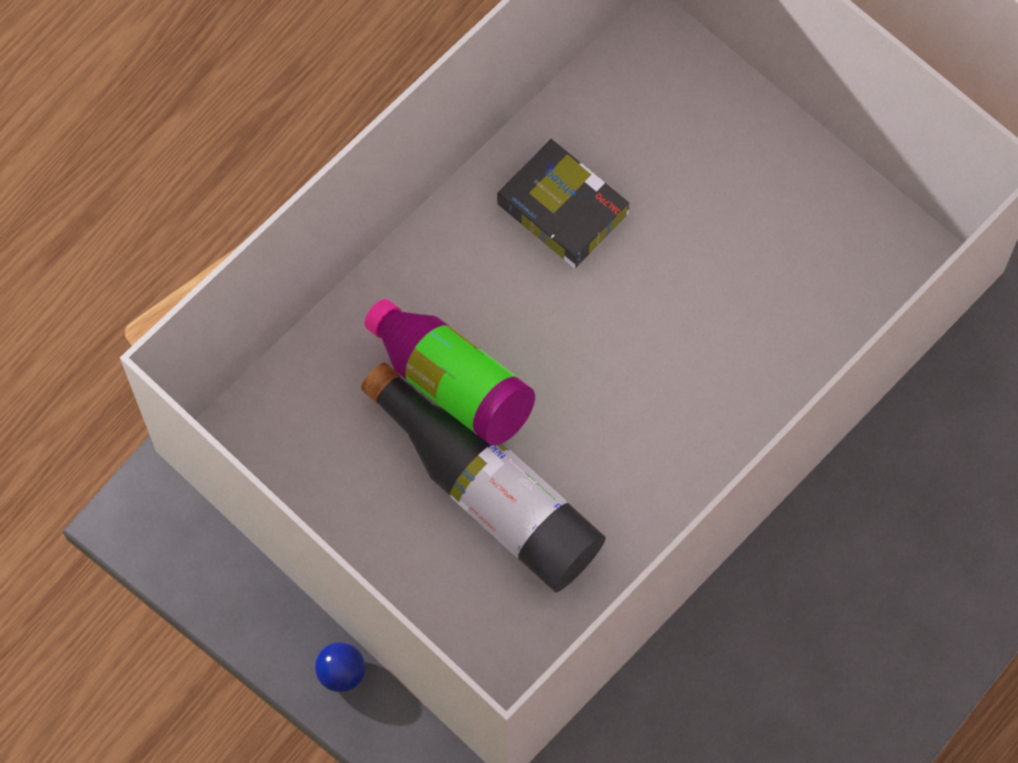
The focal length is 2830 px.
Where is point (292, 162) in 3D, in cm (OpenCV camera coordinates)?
(-24.2, -24.5, 315.5)

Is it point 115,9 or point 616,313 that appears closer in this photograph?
point 616,313

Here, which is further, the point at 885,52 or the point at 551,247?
the point at 551,247

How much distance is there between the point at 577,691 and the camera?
7.119ft

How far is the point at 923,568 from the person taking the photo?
7.487 ft

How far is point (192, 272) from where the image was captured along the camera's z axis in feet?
10.204

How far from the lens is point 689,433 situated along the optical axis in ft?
7.608

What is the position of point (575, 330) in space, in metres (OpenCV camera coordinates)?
(0.055, -0.043, 2.351)

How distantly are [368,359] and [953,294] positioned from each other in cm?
48.2

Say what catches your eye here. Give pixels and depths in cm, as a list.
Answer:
- ball (340,666): 221.6 cm
- box (562,203): 236.2 cm

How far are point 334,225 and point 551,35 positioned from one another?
25.4cm

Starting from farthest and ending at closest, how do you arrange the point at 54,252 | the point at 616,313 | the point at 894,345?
the point at 54,252, the point at 616,313, the point at 894,345

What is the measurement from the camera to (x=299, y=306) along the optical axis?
2330 millimetres

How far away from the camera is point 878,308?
2.356 meters

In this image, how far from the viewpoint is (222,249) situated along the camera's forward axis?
122.81 inches

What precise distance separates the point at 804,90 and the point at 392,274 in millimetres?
381

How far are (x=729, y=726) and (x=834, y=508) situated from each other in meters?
0.202

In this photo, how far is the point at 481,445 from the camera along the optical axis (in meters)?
2.256
